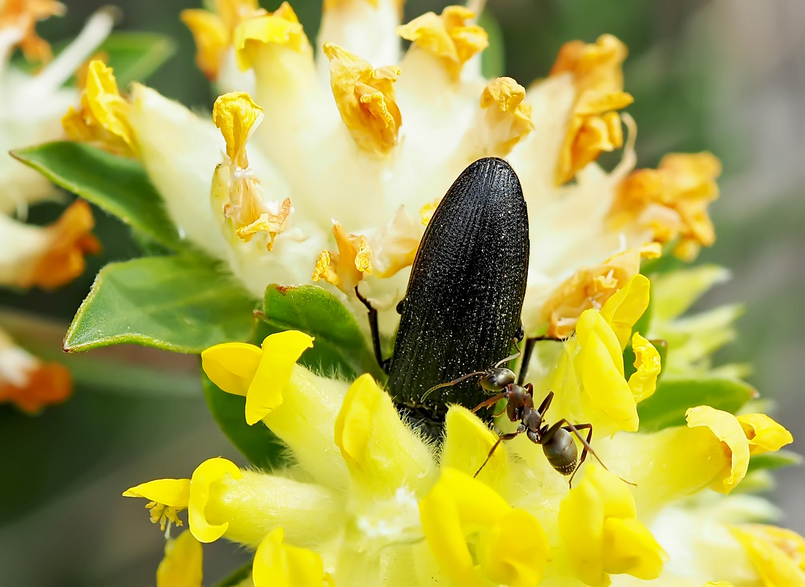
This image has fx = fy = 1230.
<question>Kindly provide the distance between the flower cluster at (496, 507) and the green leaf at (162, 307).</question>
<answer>About 1.5cm.</answer>
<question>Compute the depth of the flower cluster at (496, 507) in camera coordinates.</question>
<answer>The flower cluster at (496, 507) sits about 3.9cm away.</answer>
